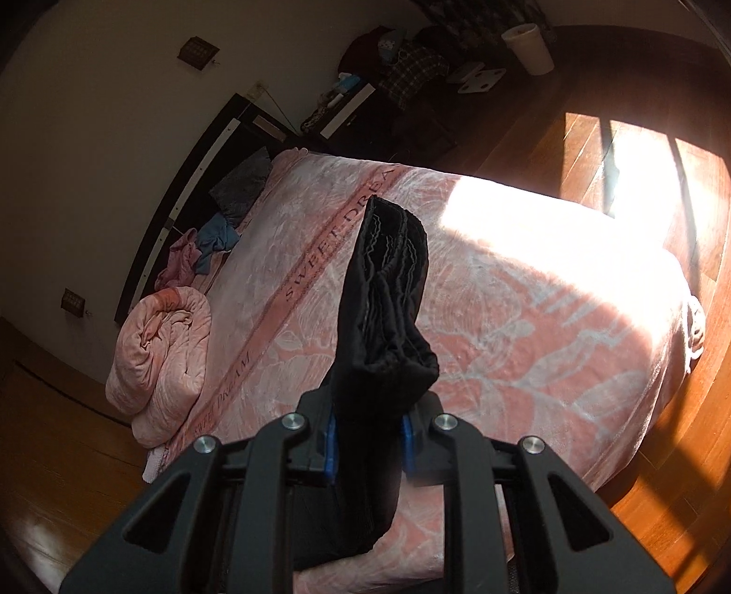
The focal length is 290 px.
**Does the rolled pink quilt sit beyond the 0.6 metres mark from the camera?**
yes

**Let me check the distance from the point at <326, 159> to the point at <482, 430>. Give it in m.**
1.055 metres

**Which lies at the greater depth: the point at <257, 89> or the point at <511, 282>?**
the point at <257, 89>

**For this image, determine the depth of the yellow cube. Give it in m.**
I can't find the yellow cube in this picture.

**Locate the dark headboard and estimate the distance from the camera (m).**
<189, 191>, 1.538 metres

